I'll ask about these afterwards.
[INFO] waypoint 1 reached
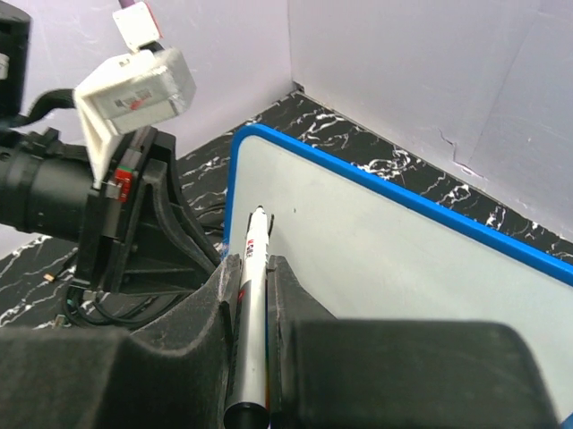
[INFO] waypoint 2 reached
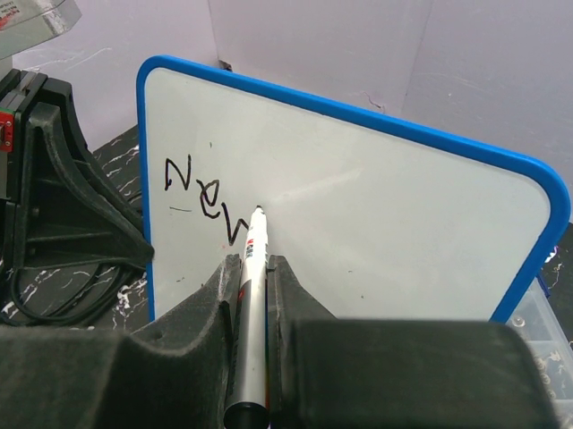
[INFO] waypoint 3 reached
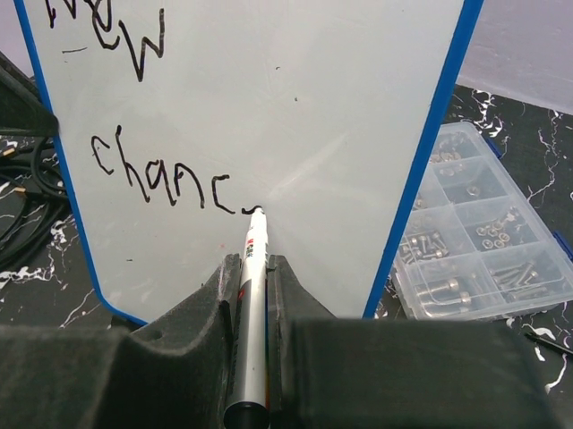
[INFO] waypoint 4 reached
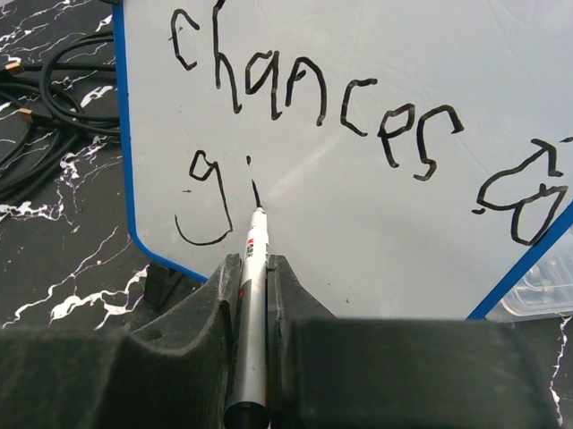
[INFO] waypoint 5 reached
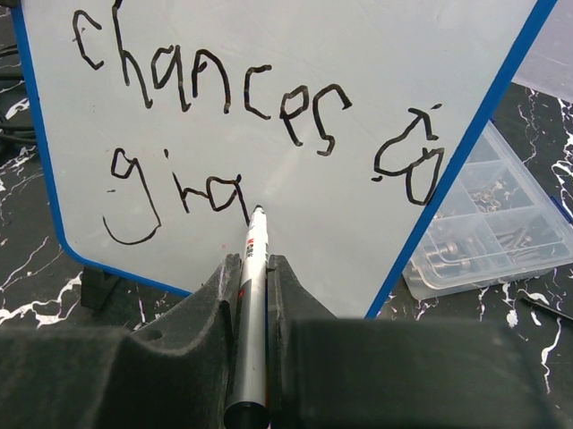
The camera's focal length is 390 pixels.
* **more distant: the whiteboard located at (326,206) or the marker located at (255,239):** the whiteboard
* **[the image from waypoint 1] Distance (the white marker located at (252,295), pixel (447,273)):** 102 millimetres
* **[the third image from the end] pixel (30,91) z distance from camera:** 215 millimetres
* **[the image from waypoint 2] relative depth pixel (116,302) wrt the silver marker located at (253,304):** 328 millimetres
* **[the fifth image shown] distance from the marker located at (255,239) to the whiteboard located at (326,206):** 51 millimetres
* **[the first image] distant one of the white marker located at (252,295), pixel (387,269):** pixel (387,269)
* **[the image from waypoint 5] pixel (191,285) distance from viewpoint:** 251 millimetres
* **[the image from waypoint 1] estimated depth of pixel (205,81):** 681 millimetres
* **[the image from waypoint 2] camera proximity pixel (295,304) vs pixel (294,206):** pixel (295,304)
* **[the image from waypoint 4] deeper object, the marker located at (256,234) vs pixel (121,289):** pixel (121,289)
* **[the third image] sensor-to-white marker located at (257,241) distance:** 164 millimetres
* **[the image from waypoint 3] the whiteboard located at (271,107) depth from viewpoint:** 171 millimetres
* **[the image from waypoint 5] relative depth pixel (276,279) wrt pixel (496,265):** -170 millimetres
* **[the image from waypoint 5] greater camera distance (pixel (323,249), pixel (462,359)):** pixel (323,249)
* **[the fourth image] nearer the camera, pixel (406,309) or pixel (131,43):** pixel (131,43)
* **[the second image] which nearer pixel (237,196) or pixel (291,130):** pixel (291,130)
